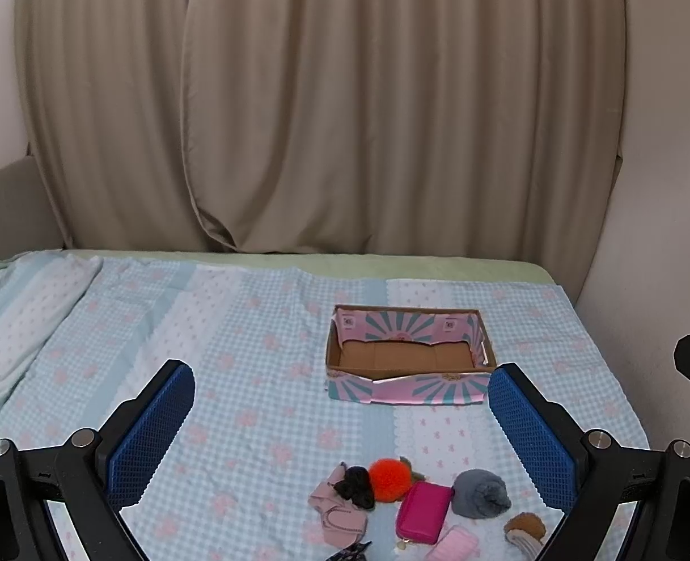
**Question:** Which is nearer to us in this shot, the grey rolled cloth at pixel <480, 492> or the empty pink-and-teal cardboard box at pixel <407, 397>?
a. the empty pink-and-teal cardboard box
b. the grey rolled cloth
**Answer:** b. the grey rolled cloth

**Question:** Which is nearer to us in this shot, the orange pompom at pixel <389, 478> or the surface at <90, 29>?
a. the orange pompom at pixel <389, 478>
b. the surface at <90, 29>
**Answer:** a. the orange pompom at pixel <389, 478>

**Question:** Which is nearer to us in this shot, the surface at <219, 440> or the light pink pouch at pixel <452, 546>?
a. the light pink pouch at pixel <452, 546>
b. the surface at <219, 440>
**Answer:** a. the light pink pouch at pixel <452, 546>

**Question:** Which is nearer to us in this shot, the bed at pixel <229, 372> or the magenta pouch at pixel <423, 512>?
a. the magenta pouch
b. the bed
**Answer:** a. the magenta pouch

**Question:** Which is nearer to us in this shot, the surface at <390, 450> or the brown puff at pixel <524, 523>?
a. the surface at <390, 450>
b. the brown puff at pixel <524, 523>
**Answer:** b. the brown puff at pixel <524, 523>

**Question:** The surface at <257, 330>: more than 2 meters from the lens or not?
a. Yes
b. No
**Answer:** b. No

